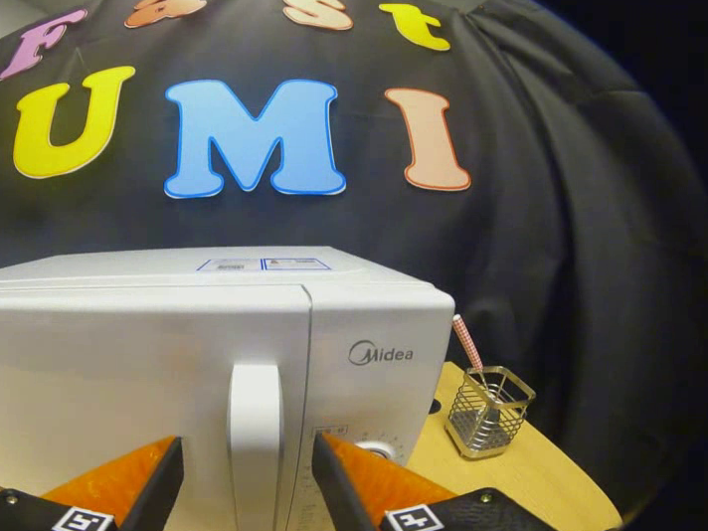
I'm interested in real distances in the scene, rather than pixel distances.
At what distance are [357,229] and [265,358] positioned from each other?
0.520 m

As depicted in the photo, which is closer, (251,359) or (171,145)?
(251,359)

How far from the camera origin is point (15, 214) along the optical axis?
1.320 feet

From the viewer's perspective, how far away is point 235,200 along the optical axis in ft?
1.850

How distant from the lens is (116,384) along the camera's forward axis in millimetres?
105

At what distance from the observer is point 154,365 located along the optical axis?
0.364 feet

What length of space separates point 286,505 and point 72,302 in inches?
7.30

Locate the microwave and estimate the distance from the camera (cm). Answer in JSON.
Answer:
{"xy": [103, 389], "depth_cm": 10.3}

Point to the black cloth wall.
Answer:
(601, 240)

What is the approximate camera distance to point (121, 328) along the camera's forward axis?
104 millimetres

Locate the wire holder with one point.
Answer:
(489,411)

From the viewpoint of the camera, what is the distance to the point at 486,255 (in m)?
0.683

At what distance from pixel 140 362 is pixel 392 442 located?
5.44 inches

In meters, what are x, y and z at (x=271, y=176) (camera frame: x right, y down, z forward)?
(-0.141, -0.194, 0.577)

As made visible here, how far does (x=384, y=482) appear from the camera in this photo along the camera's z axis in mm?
92

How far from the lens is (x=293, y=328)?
12.8 centimetres

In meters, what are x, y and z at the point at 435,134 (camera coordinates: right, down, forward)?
(0.200, -0.329, 0.656)

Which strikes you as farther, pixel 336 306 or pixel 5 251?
pixel 5 251

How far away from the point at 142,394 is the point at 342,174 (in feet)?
1.876
